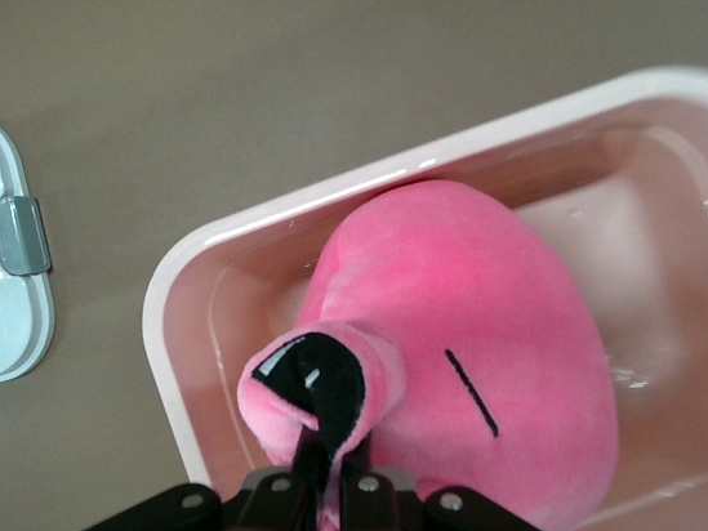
(1) From point (59,440), how far is point (476,172) in centimeters? Say it as you would aloud.
Solution: Forty-three centimetres.
(2) From point (72,303), how far is point (112,75) in centimeters? Say it as you would aloud.
Solution: Twenty centimetres.
(3) From point (29,328), how far is point (453,240) in centimeters? Say it as you would aloud.
Solution: Forty centimetres.
(4) Which of point (453,240) and point (59,440) is at the front, depth-wise?
Solution: Point (453,240).
(5) What's the distance to point (502,280) from the camera position in centimeters? Say it as you would aloud.
Solution: Twenty centimetres.
(6) Give the depth of point (72,303) relative to the camera. Report lengths in centimeters. Say it as you would aloud.
Solution: Forty-four centimetres.
